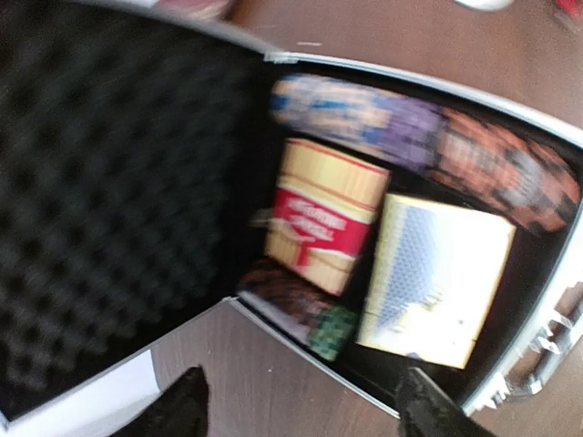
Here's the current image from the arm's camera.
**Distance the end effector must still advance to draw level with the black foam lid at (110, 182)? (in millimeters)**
66 millimeters

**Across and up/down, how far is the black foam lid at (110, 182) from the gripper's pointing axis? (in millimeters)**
96 millimeters to the left, 53 millimeters up

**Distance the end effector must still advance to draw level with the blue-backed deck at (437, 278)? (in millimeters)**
70 millimeters

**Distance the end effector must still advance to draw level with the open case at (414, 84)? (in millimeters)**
103 millimeters

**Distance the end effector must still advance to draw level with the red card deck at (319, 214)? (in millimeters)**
122 millimeters

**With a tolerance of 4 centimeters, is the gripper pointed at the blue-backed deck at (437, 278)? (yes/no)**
no

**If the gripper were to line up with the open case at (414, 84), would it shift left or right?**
right

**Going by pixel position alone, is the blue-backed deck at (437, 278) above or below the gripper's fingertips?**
above

